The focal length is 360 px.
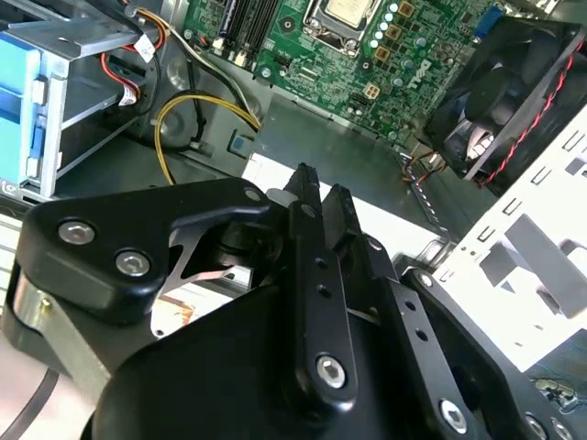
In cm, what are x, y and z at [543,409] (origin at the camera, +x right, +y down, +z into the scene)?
(5.7, 4.3, 8.1)

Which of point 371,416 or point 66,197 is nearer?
point 371,416

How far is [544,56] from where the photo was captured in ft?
0.66

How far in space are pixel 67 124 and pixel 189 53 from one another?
12.9 centimetres

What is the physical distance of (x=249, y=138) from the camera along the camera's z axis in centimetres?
36.5

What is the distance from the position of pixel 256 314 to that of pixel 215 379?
1.8 cm

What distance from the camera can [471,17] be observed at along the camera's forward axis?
29.3 centimetres

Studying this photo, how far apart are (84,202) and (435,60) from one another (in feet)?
1.04

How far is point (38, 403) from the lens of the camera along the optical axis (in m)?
0.41

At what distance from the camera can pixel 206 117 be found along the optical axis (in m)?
0.35

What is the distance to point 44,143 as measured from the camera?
211mm

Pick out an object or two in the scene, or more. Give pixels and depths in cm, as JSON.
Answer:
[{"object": "black fan", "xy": [500, 102], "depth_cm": 21.8}]

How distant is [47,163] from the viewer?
0.21 metres

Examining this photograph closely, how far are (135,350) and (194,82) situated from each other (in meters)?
0.32

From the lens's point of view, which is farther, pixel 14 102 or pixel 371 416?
pixel 14 102

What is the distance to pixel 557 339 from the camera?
0.51 meters

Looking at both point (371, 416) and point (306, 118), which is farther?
point (306, 118)

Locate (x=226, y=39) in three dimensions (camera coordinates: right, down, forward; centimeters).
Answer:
(-5.5, -14.7, 29.7)
